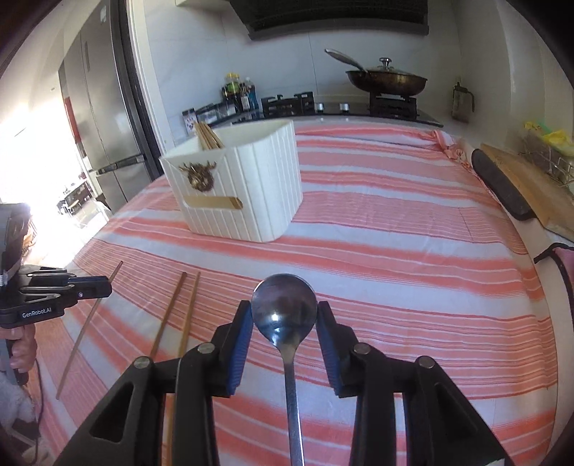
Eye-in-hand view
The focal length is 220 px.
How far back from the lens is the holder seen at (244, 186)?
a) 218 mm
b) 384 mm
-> a) 218 mm
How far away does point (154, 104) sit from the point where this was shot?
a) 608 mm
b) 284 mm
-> a) 608 mm
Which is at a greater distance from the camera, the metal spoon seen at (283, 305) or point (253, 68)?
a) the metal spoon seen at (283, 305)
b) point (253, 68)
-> b) point (253, 68)
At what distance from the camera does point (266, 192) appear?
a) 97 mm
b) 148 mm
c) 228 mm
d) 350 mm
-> c) 228 mm
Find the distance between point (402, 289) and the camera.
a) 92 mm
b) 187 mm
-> b) 187 mm
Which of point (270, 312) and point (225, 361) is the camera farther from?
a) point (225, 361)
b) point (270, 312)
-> b) point (270, 312)
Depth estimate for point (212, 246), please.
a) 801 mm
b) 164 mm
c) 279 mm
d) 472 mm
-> c) 279 mm
